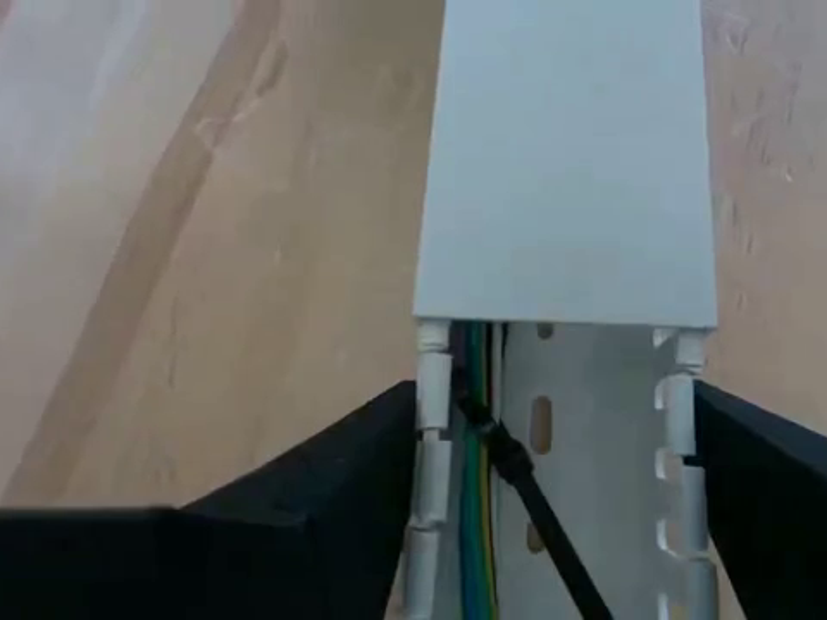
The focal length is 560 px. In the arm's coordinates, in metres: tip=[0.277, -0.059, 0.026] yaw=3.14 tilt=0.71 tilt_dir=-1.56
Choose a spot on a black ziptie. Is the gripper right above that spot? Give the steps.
Black ziptie: pixel (548, 524)
Going straight down, the gripper lands at: (532, 432)
Offset right in the picture: about 0.003 m
Offset up in the picture: about -0.020 m
Picture right, in the arm's axes = (cos(yaw), sin(yaw)) = (cos(3.14), sin(3.14)) = (-1.000, 0.002)
Picture up, in the arm's axes = (-sin(yaw), cos(yaw)) = (-0.002, -1.000)
Move = offset right * picture right + offset up * picture up = 0.003 * (-1.000, 0.002) + (-0.020) * (-0.002, -1.000) = (-0.003, 0.020) m
Target = tip + move = (0.277, -0.059) + (-0.003, 0.020) = (0.274, -0.039) m
Distance to move = sqrt((-0.003)^2 + 0.020^2) = 0.02022 m
Lined up (within 0.02 m)? 0.02022 >= 0.02, so no
